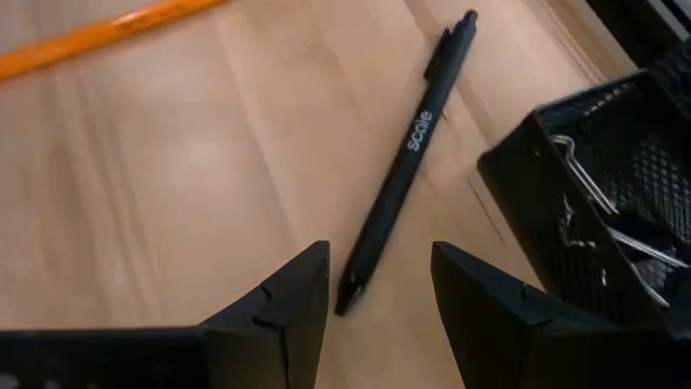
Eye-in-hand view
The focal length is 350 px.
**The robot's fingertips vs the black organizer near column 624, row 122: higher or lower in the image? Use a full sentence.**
In the image, the robot's fingertips appear lower than the black organizer near column 624, row 122.

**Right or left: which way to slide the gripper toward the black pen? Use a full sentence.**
In the photo, the black pen is found to the right of the gripper.

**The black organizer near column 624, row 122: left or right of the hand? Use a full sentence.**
To bring the tool in line with the black organizer near column 624, row 122, nudge it right.

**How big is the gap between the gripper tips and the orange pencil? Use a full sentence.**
The distance separating the orange pencil from the fingertips is 5.6 inches.

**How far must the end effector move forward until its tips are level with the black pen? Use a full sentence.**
The gripper's remaining advance to be level with the black pen is 2.4 inches.

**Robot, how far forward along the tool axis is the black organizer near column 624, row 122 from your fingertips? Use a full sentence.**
Counting only the direction the gripper points, the black organizer near column 624, row 122 is ahead of the jaw tips by 1.4 inches.

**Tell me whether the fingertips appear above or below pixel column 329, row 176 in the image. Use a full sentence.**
In the image, the fingertips are below pixel column 329, row 176.

